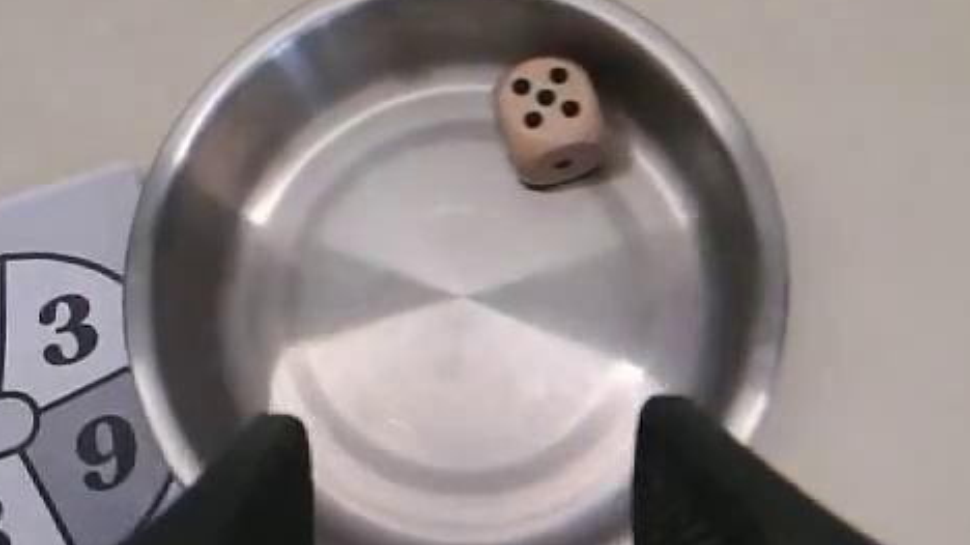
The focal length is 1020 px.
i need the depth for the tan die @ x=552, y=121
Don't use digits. Twenty-nine centimetres.
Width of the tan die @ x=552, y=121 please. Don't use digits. Three centimetres.
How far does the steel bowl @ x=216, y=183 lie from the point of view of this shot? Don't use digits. Thirty-one centimetres.
